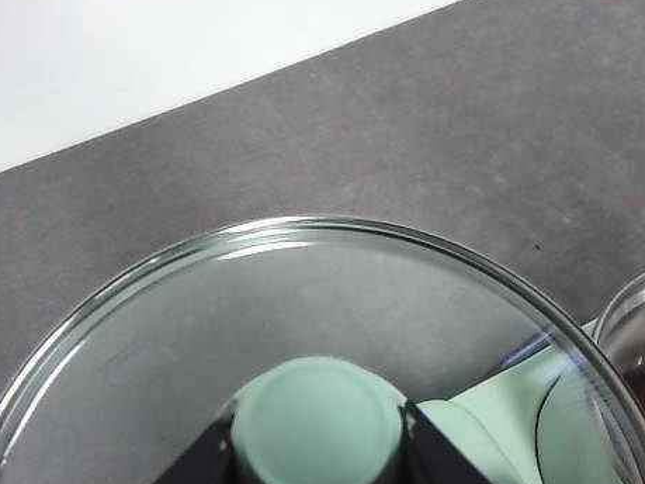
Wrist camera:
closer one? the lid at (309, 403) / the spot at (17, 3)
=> The lid at (309, 403).
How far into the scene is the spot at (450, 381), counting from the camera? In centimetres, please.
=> 41.7 cm.
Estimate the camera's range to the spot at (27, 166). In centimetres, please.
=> 55.8 cm.
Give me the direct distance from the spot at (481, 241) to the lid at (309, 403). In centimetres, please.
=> 42.2 cm.
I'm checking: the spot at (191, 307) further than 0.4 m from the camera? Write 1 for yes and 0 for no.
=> 0
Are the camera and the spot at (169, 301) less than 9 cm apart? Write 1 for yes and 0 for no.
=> 0
